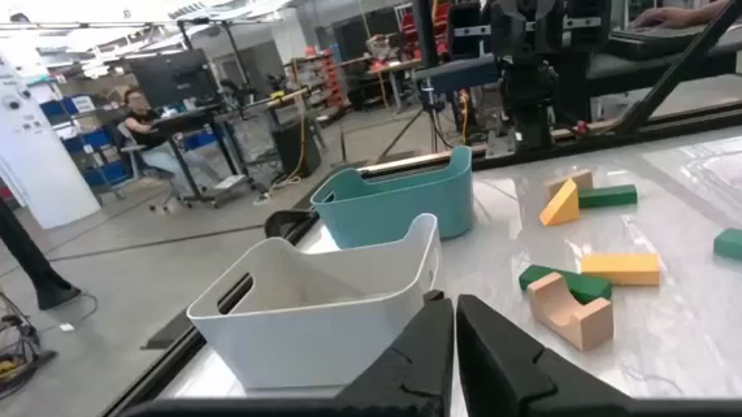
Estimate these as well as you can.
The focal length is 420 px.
Question: Is more or less of the orange block near column 562, row 212 found on the photo's left half than on its right half?
Answer: Less.

Question: In the picture, is moving to the green bar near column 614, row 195 from the centre a move towards or away from the left edge?
Answer: Away from.

Question: To find the orange block near column 562, row 212 in a copy of this photo flipped top-to-bottom, should you look on the left or right?
Answer: Right.

